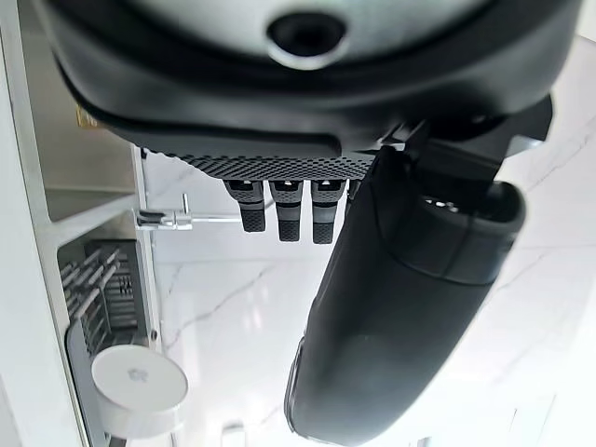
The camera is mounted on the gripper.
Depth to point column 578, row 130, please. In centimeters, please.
Close to 89.6 centimeters.
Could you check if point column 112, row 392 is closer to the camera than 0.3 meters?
nope
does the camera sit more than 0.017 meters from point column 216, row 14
yep
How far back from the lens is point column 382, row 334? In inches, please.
Estimated at 2.5 inches.
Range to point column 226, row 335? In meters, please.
Approximately 0.800 meters.
